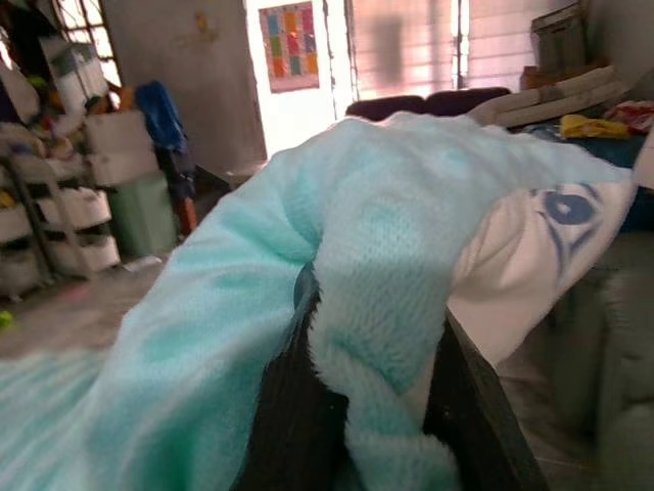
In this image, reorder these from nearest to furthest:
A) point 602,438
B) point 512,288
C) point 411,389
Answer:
point 411,389, point 512,288, point 602,438

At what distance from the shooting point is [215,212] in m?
0.140

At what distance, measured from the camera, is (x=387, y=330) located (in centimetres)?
6.1

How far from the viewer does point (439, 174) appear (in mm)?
95

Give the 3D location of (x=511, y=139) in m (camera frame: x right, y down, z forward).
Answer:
(0.077, -0.041, 0.170)

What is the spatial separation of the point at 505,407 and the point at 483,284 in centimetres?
7.7

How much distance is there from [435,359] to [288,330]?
0.026 m

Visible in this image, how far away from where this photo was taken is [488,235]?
120 millimetres

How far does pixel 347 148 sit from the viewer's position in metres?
0.108

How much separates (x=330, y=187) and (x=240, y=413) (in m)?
0.053

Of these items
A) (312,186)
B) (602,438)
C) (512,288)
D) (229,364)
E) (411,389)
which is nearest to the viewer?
(411,389)

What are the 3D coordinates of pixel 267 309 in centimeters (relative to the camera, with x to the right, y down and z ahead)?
(-1.4, 1.7, 10.1)

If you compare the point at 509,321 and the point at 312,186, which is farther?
the point at 509,321

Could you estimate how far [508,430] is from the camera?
60 millimetres

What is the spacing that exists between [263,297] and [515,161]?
109 mm

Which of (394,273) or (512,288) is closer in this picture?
(394,273)

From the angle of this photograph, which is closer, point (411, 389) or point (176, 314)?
point (411, 389)

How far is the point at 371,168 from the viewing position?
9.0 cm

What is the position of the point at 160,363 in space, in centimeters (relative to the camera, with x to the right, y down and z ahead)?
(-3.5, 2.6, 8.8)

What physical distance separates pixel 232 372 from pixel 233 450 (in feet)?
0.046

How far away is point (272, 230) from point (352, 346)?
6.3 centimetres

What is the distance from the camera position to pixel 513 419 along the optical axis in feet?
0.205

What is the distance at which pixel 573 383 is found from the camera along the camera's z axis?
36.57 inches
